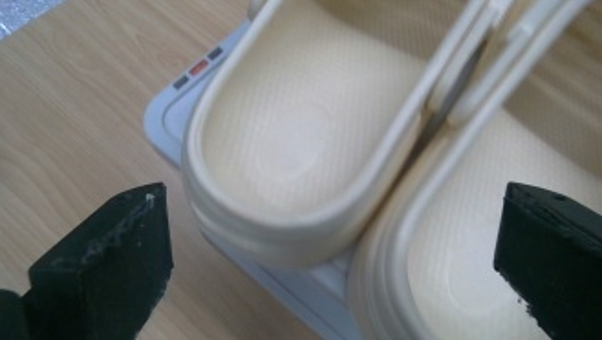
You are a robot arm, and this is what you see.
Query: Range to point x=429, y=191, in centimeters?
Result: Around 14.4 centimeters.
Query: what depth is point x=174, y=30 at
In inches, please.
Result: Around 17.6 inches.
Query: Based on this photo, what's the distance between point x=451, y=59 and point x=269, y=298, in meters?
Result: Around 0.252 meters.
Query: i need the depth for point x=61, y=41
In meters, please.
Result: Around 0.434 meters.
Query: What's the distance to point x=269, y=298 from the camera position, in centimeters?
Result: Around 33.4 centimeters.
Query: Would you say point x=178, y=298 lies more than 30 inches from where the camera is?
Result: No.
